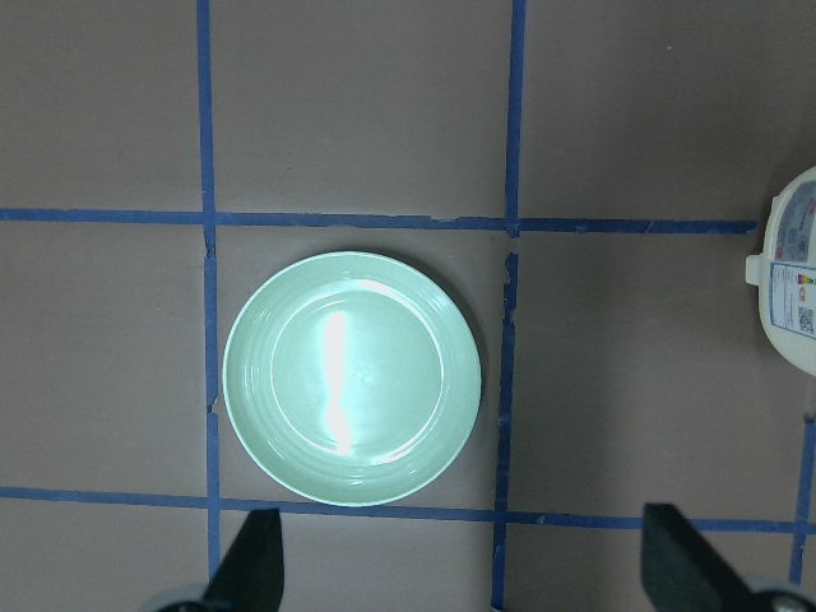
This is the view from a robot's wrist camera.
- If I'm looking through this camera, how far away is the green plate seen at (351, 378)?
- 48.1cm
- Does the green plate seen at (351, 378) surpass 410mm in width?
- no
